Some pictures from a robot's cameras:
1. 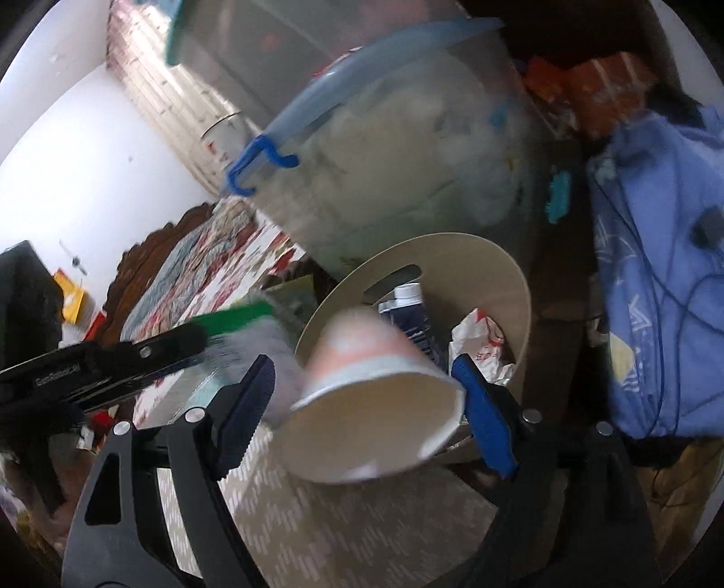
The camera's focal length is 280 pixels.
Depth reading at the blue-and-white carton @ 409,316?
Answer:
281 mm
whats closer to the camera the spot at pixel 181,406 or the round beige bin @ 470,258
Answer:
The round beige bin @ 470,258
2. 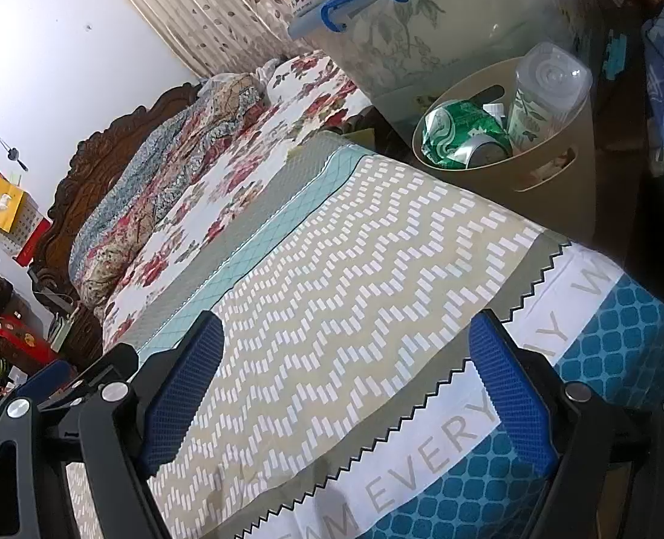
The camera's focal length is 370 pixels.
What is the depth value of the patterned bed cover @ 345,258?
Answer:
340 mm
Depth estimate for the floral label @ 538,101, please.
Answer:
245 mm
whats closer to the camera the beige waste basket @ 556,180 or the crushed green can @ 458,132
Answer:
The beige waste basket
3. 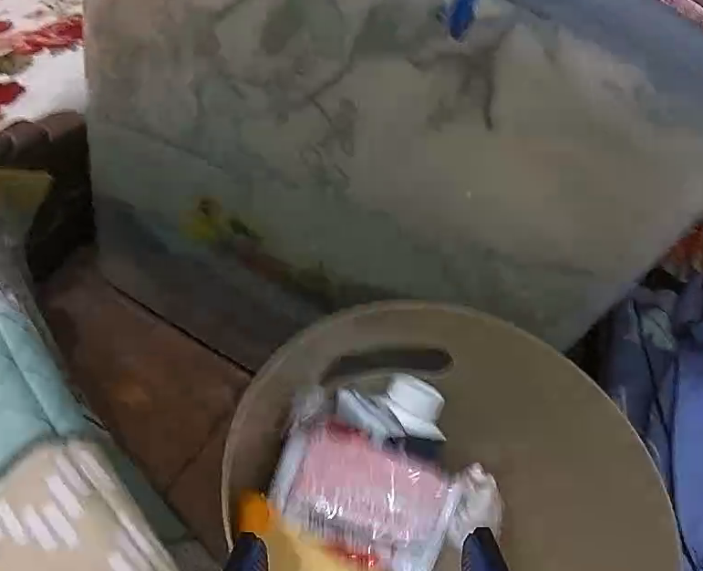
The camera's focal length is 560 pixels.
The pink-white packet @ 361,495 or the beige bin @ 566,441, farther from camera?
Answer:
The beige bin
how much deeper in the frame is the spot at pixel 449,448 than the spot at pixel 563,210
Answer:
56 mm
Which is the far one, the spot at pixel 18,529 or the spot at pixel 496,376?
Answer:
The spot at pixel 496,376
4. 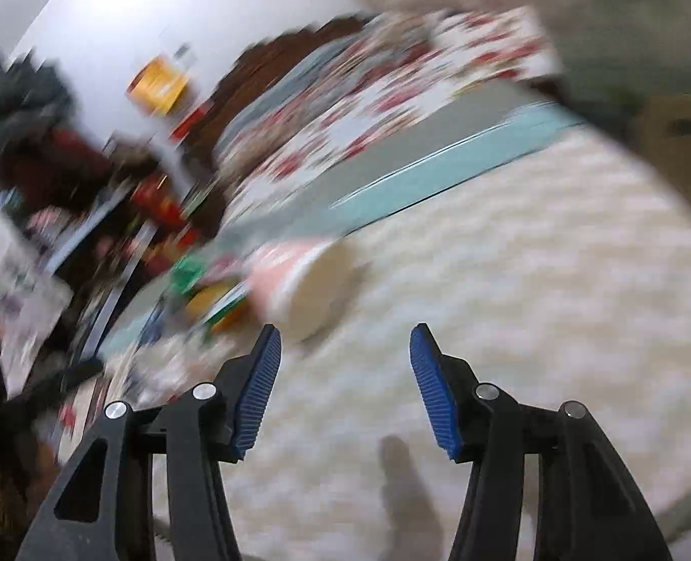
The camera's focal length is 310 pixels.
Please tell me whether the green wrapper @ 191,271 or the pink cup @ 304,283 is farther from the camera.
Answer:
The green wrapper
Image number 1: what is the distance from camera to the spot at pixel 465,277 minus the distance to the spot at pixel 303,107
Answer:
59 mm
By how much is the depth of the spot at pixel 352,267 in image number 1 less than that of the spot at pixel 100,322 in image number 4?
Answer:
635 mm
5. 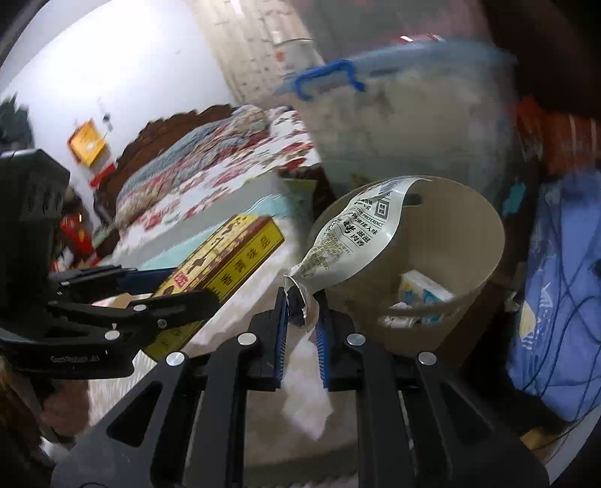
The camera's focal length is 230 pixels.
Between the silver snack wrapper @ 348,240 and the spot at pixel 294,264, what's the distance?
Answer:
108 mm
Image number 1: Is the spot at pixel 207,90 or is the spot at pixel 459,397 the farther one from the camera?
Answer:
The spot at pixel 207,90
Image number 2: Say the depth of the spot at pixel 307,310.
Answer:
325 mm
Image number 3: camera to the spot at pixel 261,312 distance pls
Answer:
408 mm
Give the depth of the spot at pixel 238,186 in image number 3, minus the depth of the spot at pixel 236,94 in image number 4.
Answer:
-1541 mm
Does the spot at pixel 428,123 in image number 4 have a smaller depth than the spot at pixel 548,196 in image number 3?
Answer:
No
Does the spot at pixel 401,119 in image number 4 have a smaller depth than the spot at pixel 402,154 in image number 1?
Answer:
No
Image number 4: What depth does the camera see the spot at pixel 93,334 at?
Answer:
1029 mm
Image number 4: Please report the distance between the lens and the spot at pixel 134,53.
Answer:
1476 mm
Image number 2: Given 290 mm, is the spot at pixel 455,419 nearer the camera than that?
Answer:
Yes
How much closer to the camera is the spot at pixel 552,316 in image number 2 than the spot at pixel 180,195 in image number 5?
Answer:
919 mm
